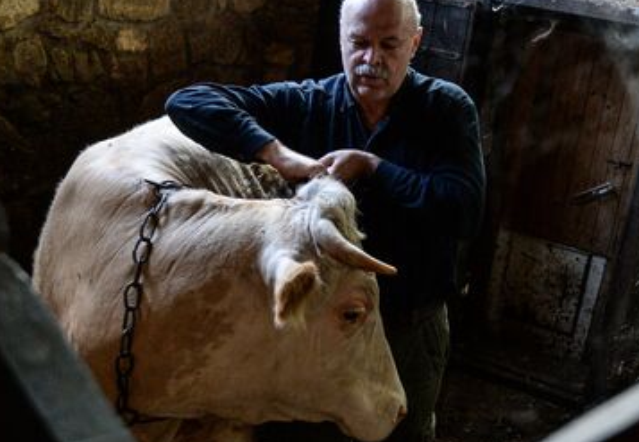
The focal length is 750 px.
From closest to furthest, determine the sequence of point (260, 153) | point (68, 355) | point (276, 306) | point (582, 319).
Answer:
point (68, 355) < point (276, 306) < point (260, 153) < point (582, 319)

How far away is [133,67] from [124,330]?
7.87 feet

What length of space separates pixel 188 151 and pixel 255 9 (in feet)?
8.09

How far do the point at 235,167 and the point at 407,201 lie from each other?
493 mm

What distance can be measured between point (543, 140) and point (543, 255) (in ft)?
2.20

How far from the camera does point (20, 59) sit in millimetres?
3253

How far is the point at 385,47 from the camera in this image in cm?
211

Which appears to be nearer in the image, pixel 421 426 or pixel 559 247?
pixel 421 426

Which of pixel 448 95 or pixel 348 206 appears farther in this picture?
pixel 448 95

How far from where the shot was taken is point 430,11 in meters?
3.88

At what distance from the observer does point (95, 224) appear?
174 cm

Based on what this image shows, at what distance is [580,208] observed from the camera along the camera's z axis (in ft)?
13.0

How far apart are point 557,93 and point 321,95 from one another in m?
2.11

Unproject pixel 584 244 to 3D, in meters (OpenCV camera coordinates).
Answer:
(1.47, 0.13, 3.98)

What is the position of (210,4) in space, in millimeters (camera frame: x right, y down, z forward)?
(-545, -1119, 4045)

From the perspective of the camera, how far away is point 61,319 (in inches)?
68.9

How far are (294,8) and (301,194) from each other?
9.50 feet

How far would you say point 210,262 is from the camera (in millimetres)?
1544

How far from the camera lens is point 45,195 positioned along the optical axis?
3.43 m

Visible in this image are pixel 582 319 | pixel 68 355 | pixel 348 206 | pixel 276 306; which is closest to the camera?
pixel 68 355

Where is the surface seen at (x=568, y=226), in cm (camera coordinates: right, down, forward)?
(138, 3, 402)

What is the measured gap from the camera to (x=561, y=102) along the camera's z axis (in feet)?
12.9

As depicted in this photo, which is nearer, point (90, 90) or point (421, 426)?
point (421, 426)
